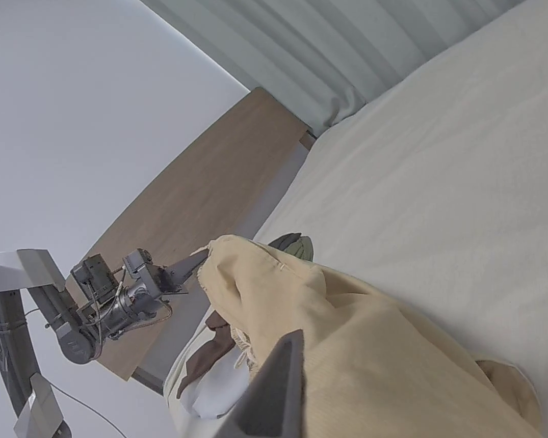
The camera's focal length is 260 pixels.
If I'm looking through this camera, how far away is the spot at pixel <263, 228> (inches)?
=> It's about 43.7 inches away.
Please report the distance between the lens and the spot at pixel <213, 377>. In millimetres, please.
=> I'd say 522 millimetres.
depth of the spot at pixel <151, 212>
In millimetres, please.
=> Estimated at 1039 millimetres.
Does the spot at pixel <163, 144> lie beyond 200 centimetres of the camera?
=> no
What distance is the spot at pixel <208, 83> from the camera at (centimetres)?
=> Its depth is about 138.1 centimetres.
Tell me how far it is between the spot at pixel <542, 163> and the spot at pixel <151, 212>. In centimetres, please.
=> About 116.7 centimetres apart.
